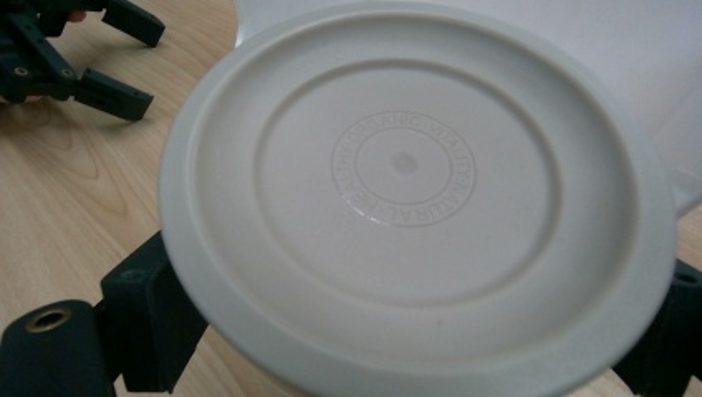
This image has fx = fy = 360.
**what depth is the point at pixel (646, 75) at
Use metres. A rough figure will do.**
Looks like 0.19 meters.

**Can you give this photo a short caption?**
Round pale dish or lid near gripper

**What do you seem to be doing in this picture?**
I seem to be gripping or moving a round, pale dish or lid above a table.

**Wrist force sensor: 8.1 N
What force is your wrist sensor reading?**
My wrist force sensor reads 8.1 N.

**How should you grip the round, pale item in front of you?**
Gently, by its rim

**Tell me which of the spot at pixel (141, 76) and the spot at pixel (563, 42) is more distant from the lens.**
I'd go with the spot at pixel (141, 76).

